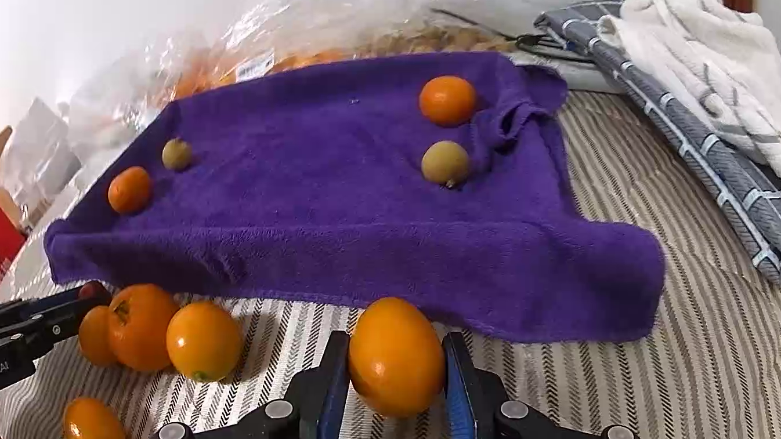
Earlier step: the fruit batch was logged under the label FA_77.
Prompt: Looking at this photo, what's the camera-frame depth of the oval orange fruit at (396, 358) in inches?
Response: 3.9 in

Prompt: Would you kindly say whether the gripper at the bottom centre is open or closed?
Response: Closed around an object

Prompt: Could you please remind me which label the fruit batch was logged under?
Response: The fruit batch was logged under the label FA_77.

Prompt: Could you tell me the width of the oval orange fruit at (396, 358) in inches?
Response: 1.2 in

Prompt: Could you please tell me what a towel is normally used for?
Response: Drying or wiping things

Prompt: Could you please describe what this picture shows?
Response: A robot gripper holds an orange fruit in front of a purple cloth with a few small fruits on it, while more orange fruits and another gripper are at the left on a striped fabric surface.

